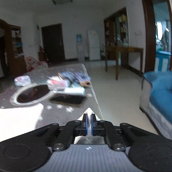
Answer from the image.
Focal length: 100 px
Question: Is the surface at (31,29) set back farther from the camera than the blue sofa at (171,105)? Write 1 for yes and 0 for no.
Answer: 1

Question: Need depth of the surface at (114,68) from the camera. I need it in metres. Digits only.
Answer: 3.263

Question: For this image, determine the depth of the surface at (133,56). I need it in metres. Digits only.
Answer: 2.673

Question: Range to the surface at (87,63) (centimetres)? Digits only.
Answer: 417.3

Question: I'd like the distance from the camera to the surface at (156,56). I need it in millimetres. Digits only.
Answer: 2255

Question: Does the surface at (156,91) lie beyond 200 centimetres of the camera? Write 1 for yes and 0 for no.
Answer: 0

